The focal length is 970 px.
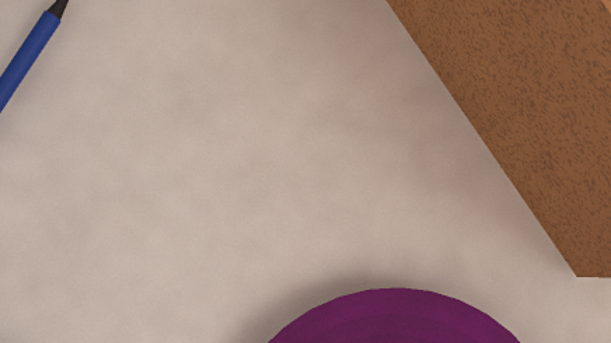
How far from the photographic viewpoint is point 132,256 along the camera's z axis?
1.875 feet

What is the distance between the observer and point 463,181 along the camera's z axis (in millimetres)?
600

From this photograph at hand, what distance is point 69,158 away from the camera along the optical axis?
0.57 meters

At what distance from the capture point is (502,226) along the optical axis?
0.60m

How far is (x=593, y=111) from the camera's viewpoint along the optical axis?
1.475 ft

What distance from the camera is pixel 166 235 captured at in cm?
57.5

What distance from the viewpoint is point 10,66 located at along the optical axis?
56.4 centimetres

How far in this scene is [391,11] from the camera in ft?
1.98
